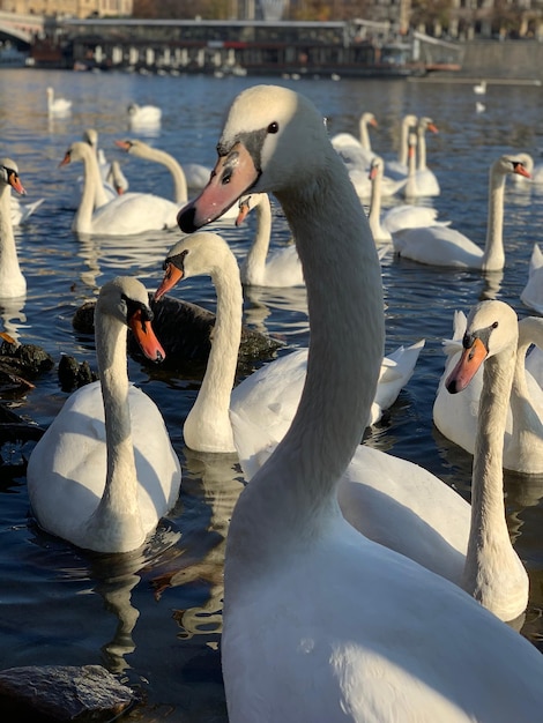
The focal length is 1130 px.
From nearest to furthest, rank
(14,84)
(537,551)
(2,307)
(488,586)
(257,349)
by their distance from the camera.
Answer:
(488,586) → (537,551) → (257,349) → (2,307) → (14,84)

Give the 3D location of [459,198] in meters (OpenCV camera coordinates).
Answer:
(3.19, -2.78, 19.12)

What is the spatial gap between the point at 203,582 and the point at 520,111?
43.8 meters

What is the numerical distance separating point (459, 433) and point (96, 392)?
7.39 ft

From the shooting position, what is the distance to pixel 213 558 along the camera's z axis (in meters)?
5.43

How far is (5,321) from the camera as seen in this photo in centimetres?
979

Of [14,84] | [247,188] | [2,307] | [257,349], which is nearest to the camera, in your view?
[247,188]

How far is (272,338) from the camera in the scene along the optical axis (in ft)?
29.8

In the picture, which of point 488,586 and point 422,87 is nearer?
point 488,586

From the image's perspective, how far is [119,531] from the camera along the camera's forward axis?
5.27 metres

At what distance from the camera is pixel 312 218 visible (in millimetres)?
2674

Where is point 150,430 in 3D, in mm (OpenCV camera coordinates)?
(-637, 363, 5945)

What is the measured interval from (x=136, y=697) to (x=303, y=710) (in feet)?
5.87

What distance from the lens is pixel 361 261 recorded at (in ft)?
8.90

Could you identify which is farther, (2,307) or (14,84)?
(14,84)

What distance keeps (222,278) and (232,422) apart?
201cm

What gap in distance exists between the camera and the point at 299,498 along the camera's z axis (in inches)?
114

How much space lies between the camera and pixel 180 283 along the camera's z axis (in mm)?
11766

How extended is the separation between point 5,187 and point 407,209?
6714mm

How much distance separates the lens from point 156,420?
19.9 feet

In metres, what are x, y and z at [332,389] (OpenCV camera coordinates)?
(0.15, 0.07, 2.83)

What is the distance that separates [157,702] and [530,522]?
2544 mm

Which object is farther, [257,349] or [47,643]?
[257,349]
